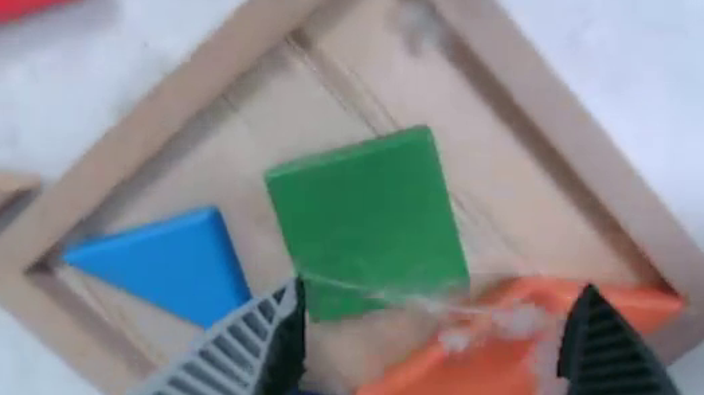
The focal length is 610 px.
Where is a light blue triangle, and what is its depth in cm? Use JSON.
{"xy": [167, 265], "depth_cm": 13.7}
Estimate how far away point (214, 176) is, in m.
0.137
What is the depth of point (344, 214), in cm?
13.3
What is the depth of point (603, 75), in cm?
12.7
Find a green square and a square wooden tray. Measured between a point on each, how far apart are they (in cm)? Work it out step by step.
Green square: pixel (368, 216), depth ~ 13.3 cm
Square wooden tray: pixel (503, 71), depth ~ 12.7 cm
Difference across the image ~ 4.1 cm
Depth difference = 13.3 - 12.7 = 0.6 cm
Distance = sqrt(difference across the image**2 + depth difference**2) = sqrt(4.1**2 + 0.6**2) = 4.1 cm
